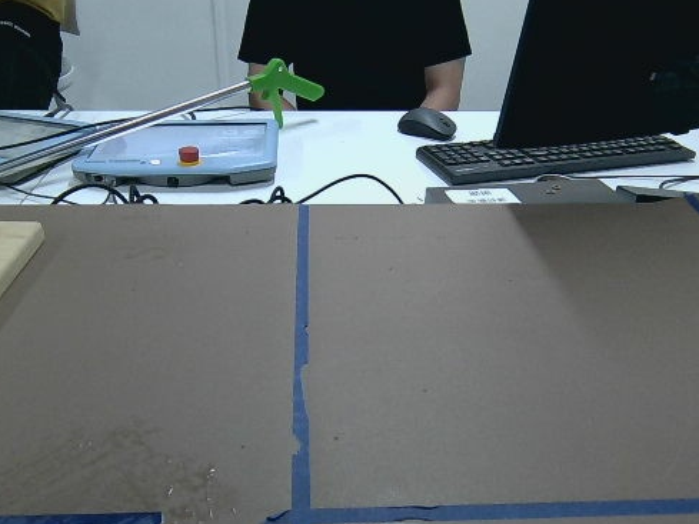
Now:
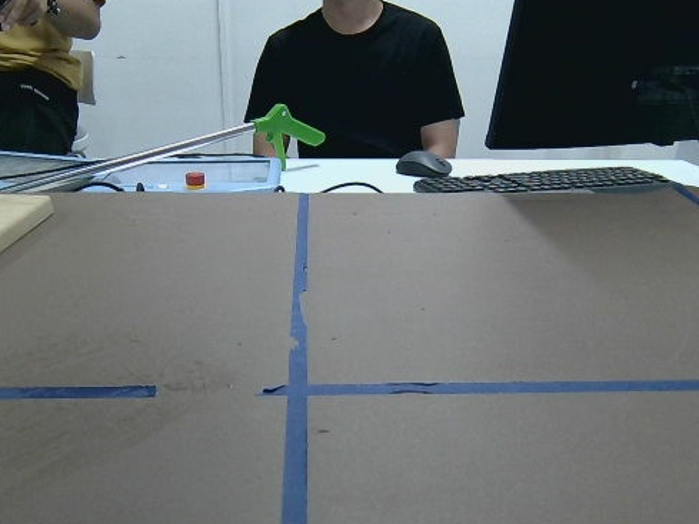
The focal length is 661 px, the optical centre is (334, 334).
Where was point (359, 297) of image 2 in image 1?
[361, 373]
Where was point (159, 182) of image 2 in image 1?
[151, 155]
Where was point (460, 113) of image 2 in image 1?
[467, 51]
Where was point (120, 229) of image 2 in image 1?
[116, 264]
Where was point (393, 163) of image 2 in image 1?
[395, 120]
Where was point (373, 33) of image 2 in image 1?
out of view
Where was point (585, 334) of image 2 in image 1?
[586, 430]
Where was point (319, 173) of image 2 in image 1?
[317, 131]
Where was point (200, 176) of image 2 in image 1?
[195, 151]
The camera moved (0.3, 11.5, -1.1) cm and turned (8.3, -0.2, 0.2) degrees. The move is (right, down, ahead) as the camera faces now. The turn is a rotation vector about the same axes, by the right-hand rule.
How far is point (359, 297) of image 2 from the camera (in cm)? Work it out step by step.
Match in image 1: (361, 373)
Lens distortion: small
With the camera's turn undone = (361, 373) rotated by (-8.3, 0.2, -0.2) degrees = (364, 471)
Disparity in y = 471 - 297 = 174 px
Pixels from centre = 471 - 334 = 137 px
Depth = (focal length * move down - pixels from centre * move ahead) / disparity = (661 * 11.5 - 137 * (-1.1)) / 174 = (7601.5 - (-150.7)) / 174 = 7752.2 / 174 = 44.6 cm
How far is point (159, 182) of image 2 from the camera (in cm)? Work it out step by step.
Match in image 1: (151, 155)
Lens distortion: small
With the camera's turn undone = (151, 155) rotated by (-8.3, 0.2, -0.2) degrees = (158, 255)
Disparity in y = 255 - 182 = 73 px
Pixels from centre = 255 - 334 = -79 px
Depth = (focal length * move down - pixels from centre * move ahead) / disparity = (661 * 11.5 - (-79) * (-1.1)) / 73 = (7601.5 - 86.9) / 73 = 7514.6 / 73 = 102.9 cm
